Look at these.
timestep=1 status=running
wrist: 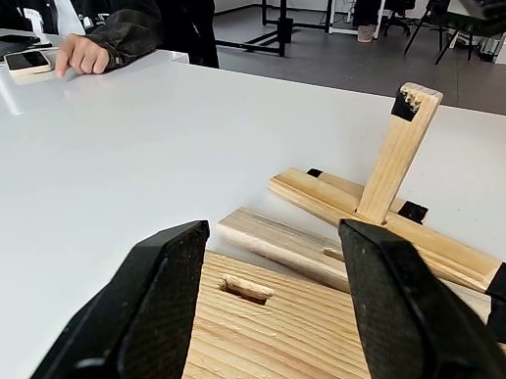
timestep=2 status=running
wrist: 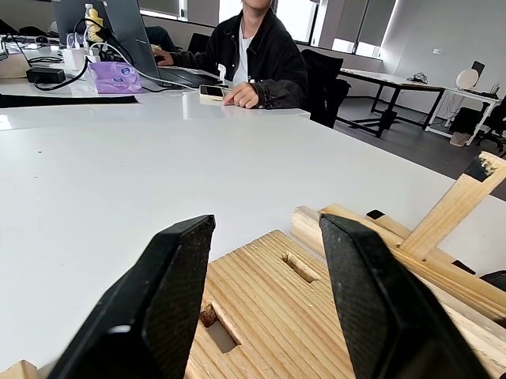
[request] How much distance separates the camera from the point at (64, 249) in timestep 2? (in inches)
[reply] 9.0 inches.
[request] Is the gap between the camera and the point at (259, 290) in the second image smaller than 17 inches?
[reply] Yes.
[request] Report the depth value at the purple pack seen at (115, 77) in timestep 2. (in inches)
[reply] 27.3 inches.
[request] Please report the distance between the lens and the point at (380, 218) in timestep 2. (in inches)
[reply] 12.2 inches.
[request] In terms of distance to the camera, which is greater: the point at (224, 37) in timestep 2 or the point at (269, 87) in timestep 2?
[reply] The point at (224, 37) in timestep 2.
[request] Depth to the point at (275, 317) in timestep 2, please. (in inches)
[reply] 6.6 inches.
